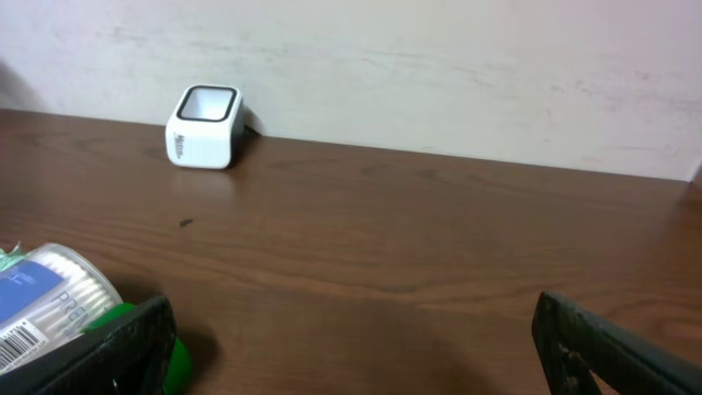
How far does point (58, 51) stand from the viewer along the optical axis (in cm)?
57.8

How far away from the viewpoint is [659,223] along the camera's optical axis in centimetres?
48.0

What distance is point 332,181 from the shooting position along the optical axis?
504 millimetres

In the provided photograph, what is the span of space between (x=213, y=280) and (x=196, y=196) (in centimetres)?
15.4

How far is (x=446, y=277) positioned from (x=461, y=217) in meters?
0.117

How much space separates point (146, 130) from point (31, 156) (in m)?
0.160

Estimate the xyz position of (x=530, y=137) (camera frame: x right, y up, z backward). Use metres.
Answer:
(0.304, 0.097, -0.589)

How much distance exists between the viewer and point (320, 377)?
0.254m

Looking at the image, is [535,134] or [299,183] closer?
[299,183]

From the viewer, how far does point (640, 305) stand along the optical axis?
0.341 metres

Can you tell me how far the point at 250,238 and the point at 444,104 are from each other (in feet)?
1.232

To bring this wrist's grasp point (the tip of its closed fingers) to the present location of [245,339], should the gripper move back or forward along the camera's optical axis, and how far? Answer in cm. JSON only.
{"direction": "forward", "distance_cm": 18.0}

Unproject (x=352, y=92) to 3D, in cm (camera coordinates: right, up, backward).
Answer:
(0.8, 16.6, -57.3)

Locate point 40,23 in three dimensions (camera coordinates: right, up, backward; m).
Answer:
(-0.486, 0.272, -0.558)

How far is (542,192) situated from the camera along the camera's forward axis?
0.527 metres

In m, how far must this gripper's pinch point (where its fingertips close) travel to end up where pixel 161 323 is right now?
0.047

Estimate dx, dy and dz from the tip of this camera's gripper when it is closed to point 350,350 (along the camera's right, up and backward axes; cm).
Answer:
(0.2, -8.5, -18.0)

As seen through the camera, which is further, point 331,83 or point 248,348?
point 331,83

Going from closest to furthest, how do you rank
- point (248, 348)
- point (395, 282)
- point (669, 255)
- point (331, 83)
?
point (248, 348) < point (395, 282) < point (669, 255) < point (331, 83)

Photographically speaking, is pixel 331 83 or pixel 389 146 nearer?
pixel 331 83

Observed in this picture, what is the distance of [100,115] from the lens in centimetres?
63.2

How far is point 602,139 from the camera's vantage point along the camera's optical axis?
58.0cm

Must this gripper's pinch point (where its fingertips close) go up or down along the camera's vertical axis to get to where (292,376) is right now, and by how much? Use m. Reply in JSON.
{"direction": "down", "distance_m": 0.094}

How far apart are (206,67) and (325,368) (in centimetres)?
50.3

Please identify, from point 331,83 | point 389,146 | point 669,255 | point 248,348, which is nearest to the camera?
point 248,348

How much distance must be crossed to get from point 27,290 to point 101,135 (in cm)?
44.6

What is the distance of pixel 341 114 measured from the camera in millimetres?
595
